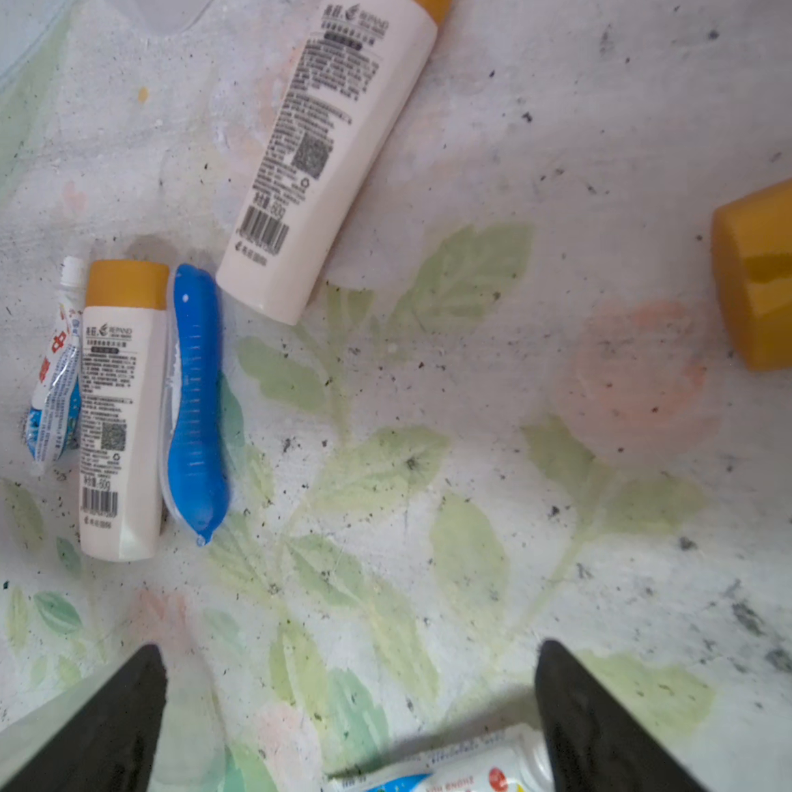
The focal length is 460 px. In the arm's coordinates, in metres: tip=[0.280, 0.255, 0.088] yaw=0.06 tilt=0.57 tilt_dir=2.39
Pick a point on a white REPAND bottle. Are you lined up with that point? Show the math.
White REPAND bottle: at (124, 318)
Going straight down, the gripper lands at: (435, 537)
Gap right in the picture ≈ -0.127 m
Gap up in the picture ≈ 0.076 m
Picture right, in the arm's axes = (cos(yaw), sin(yaw)) = (cos(0.06), sin(0.06)) = (0.998, 0.060)
Picture up, in the arm's axes = (-sin(yaw), cos(yaw)) = (-0.060, 0.998)
Move = gap right × picture right + gap up × picture up = -0.127 × (0.998, 0.060) + 0.076 × (-0.060, 0.998) = (-0.131, 0.068) m
New position = tip + move = (0.280, 0.255) + (-0.131, 0.068) = (0.149, 0.323) m
Distance to move = √((-0.131)² + 0.068²) = 0.148 m
Lined up (within 0.02 m)? 0.148 ≥ 0.02, so no
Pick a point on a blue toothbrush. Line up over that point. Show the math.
Blue toothbrush: at (197, 480)
Going straight down, the gripper lands at: (435, 537)
Gap right in the picture ≈ -0.095 m
Gap up in the picture ≈ 0.014 m
Picture right, in the arm's axes = (cos(yaw), sin(yaw)) = (cos(0.06), sin(0.06)) = (0.998, 0.060)
Picture up, in the arm's axes = (-sin(yaw), cos(yaw)) = (-0.060, 0.998)
Move = gap right × picture right + gap up × picture up = -0.095 × (0.998, 0.060) + 0.014 × (-0.060, 0.998) = (-0.096, 0.008) m
New position = tip + move = (0.280, 0.255) + (-0.096, 0.008) = (0.184, 0.263) m
Distance to move = √((-0.096)² + 0.008²) = 0.096 m
Lined up before the move (within 0.02 m)? 0.096 ≥ 0.02, so no
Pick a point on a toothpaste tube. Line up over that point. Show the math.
Toothpaste tube: at (56, 397)
Going straight down, the gripper lands at: (435, 537)
Gap right in the picture ≈ -0.180 m
Gap up in the picture ≈ 0.043 m
Picture right, in the arm's axes = (cos(yaw), sin(yaw)) = (cos(0.06), sin(0.06)) = (0.998, 0.060)
Picture up, in the arm's axes = (-sin(yaw), cos(yaw)) = (-0.060, 0.998)
Move = gap right × picture right + gap up × picture up = -0.180 × (0.998, 0.060) + 0.043 × (-0.060, 0.998) = (-0.182, 0.032) m
New position = tip + move = (0.280, 0.255) + (-0.182, 0.032) = (0.098, 0.287) m
Distance to move = √((-0.182)² + 0.032²) = 0.185 m
Lined up before the move (within 0.02 m)? 0.185 ≥ 0.02, so no
